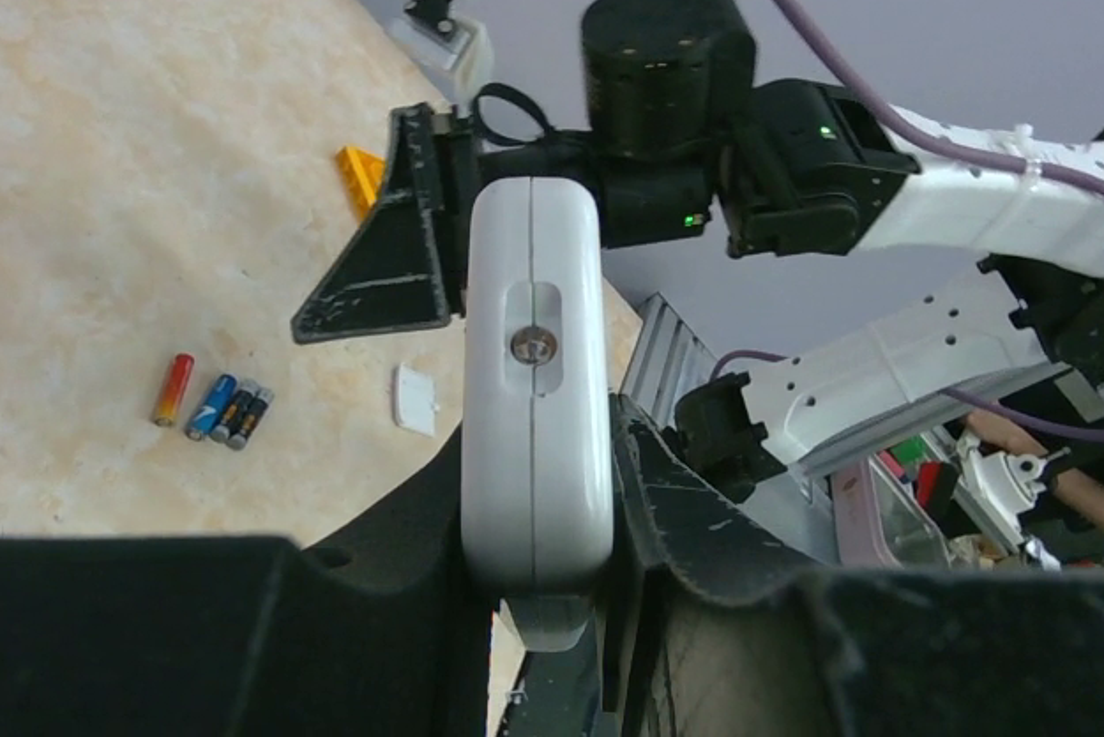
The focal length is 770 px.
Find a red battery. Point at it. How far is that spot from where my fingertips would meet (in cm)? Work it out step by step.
Where the fingertips would meet: pixel (556, 412), depth ≈ 14.9 cm
Red battery: pixel (177, 379), depth ≈ 41.4 cm
Forward = object depth - fingertip depth = 41.4 - 14.9 = 26.5 cm
Right of the fingertips ≈ -20.7 cm
Down from the fingertips ≈ 1.7 cm
Total distance = √(forward² + right² + down²) = √(26.5² + (-20.7)² + 1.7²) = 33.7 cm
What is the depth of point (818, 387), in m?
0.54
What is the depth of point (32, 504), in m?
0.34
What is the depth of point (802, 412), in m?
0.54
